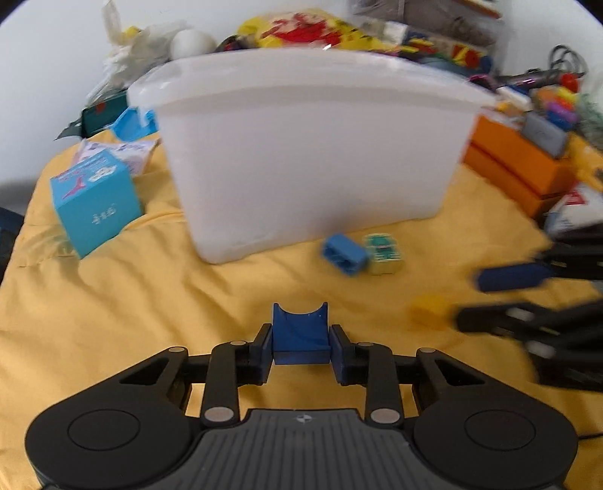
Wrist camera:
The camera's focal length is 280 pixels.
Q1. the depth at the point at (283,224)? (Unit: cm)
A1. ~20.3 cm

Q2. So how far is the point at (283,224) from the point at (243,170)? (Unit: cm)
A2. ~5.6 cm

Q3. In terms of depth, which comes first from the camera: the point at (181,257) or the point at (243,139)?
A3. the point at (243,139)

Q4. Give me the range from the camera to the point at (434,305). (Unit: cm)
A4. ~17.3 cm

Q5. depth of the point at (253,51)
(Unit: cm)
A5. ~22.2 cm

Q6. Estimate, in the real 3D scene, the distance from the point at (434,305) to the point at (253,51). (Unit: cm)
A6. ~28.6 cm

